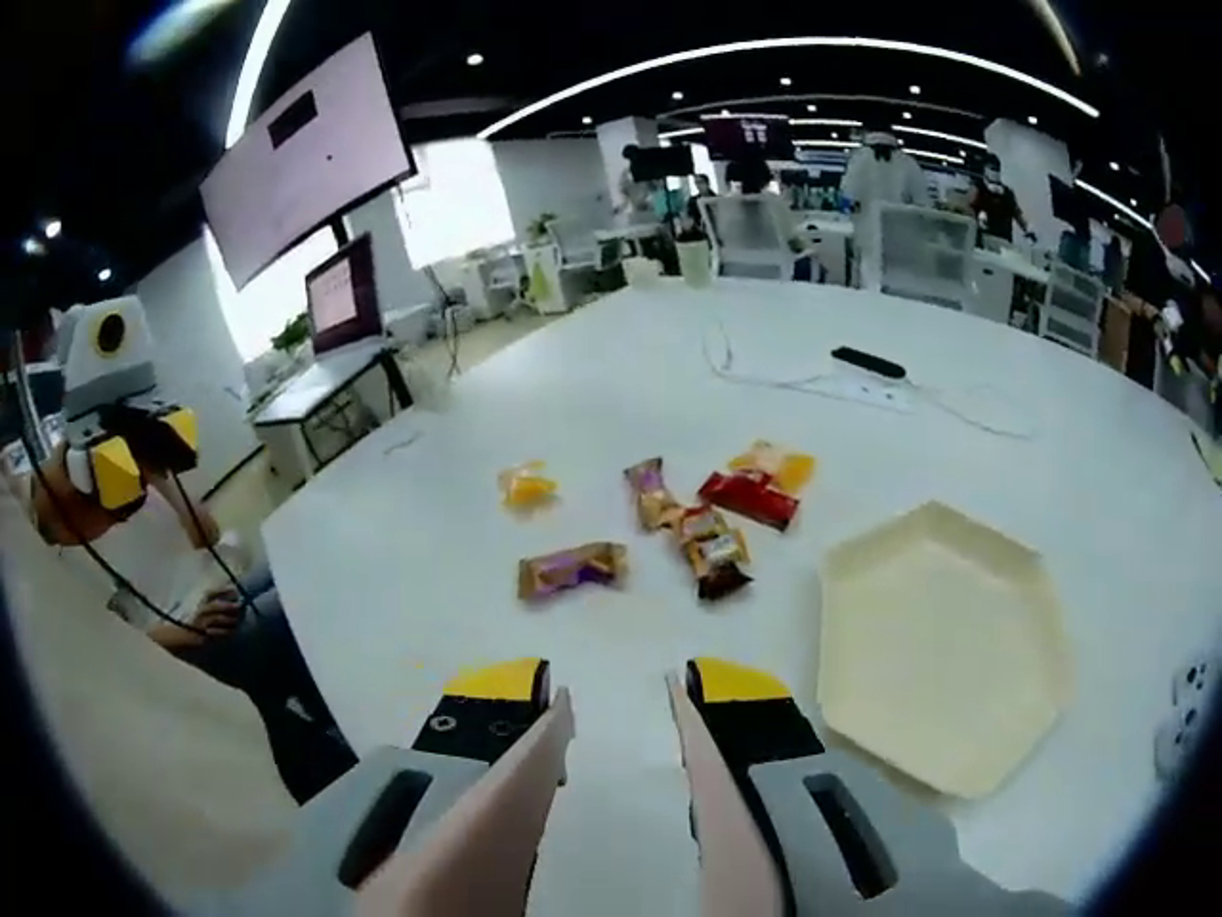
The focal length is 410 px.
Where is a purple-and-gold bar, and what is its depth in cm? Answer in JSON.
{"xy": [573, 568], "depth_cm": 28.3}
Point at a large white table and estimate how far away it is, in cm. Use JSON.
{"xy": [573, 384], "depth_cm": 57.4}
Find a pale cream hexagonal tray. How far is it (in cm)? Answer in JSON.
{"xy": [946, 640], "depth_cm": 18.0}
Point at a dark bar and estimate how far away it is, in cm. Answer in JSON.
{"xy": [716, 551], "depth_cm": 26.3}
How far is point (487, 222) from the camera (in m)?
4.332
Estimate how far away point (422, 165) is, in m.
3.416
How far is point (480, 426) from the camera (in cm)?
52.8
